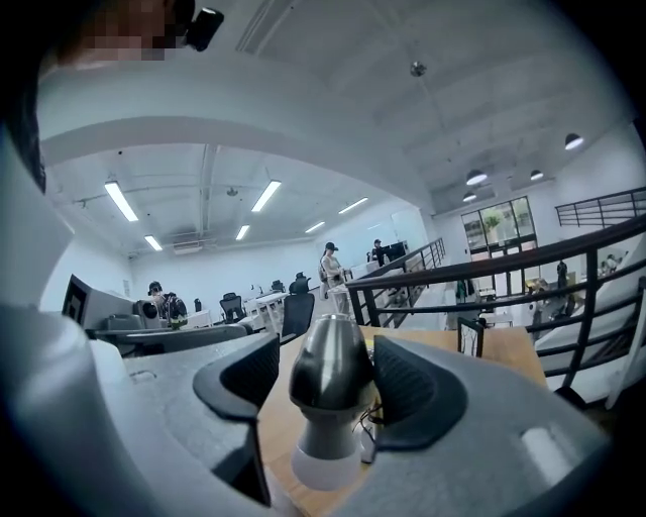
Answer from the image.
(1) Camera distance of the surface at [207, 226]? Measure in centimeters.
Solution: about 412.2cm
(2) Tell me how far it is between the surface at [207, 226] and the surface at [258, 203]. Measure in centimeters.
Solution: about 266.1cm
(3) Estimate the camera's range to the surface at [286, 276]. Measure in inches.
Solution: about 231.5in
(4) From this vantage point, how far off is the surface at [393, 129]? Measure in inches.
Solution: about 100.5in
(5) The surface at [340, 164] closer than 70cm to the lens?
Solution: no
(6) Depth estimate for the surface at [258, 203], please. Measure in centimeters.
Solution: about 293.9cm
